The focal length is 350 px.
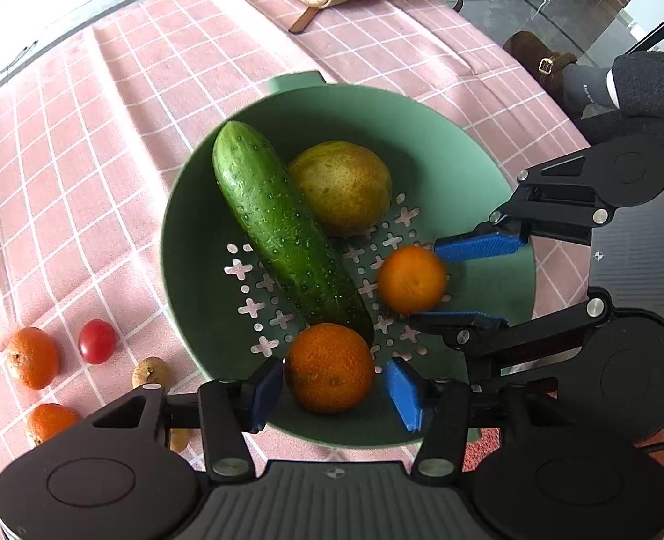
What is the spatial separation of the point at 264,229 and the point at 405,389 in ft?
0.32

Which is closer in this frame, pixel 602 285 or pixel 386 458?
pixel 602 285

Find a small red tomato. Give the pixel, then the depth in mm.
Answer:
(96,341), 174 mm

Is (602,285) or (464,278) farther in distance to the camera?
(464,278)

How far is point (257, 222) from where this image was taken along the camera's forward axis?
0.16m

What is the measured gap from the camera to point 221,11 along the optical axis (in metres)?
0.30

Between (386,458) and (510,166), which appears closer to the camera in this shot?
(386,458)

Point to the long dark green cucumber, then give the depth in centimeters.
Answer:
(286, 231), 16.2 centimeters

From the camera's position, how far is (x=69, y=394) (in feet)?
0.58

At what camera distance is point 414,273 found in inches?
7.57

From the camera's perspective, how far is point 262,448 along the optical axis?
190 mm

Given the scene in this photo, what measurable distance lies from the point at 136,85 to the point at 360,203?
0.808 feet

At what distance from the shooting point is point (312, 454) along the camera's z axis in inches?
7.60

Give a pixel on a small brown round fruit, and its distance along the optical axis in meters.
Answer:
(149,373), 0.171 meters

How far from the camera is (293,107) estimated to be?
0.591 feet

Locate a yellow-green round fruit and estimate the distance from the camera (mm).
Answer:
(340,188), 181 mm

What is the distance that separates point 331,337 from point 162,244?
0.09 m

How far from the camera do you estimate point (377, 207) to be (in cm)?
19.7

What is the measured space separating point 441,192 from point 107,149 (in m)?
0.26

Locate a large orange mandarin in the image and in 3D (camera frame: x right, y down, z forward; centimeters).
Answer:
(329, 368), at (-0.1, 4.4, 15.3)

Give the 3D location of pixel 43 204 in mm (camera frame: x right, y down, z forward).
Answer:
(-235, -56, 209)

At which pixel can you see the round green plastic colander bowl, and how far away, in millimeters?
(448, 123), 185 millimeters

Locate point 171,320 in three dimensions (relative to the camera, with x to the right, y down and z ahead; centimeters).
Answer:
(-10.1, 3.1, 20.2)
